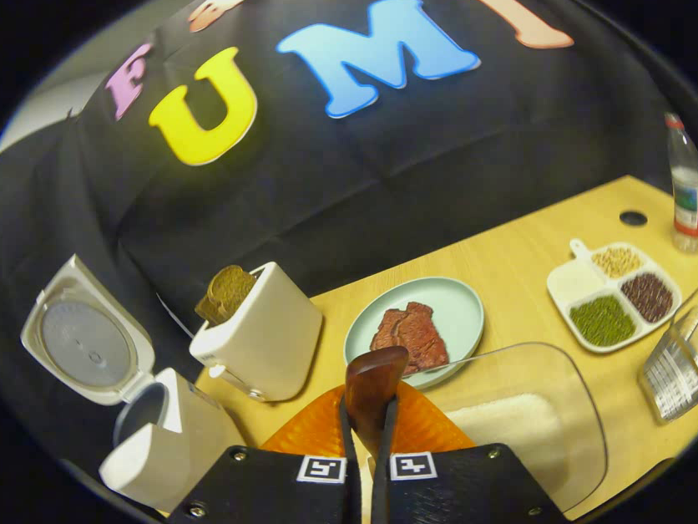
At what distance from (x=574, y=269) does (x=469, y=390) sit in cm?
23.1

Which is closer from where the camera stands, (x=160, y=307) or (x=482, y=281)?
(x=482, y=281)

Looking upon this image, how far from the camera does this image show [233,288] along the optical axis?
1.254ft

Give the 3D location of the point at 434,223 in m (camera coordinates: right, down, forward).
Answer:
(0.182, -0.094, 0.548)

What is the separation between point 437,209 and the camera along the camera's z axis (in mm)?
530

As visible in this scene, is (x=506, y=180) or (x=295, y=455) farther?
(x=506, y=180)

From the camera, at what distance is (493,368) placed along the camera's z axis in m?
0.247

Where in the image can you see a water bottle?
[684,186]

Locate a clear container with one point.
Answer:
(547, 420)

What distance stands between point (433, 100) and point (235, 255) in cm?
62.0

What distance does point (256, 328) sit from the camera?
35.8cm

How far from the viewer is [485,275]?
38.3 centimetres

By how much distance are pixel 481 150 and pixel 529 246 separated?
0.239m

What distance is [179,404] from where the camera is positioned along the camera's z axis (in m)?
0.249

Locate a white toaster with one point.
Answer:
[258, 337]

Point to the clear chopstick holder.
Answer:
(693,352)

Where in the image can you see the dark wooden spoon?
(372,383)

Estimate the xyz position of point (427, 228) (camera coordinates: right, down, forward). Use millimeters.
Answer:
(167, -82, 558)

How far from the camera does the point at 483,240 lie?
0.465m

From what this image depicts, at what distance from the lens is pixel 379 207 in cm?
55.3

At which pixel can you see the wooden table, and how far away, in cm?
[523,256], 36.3 cm

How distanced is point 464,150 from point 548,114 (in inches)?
9.04

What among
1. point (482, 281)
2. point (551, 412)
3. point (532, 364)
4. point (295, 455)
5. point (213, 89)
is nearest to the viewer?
point (295, 455)
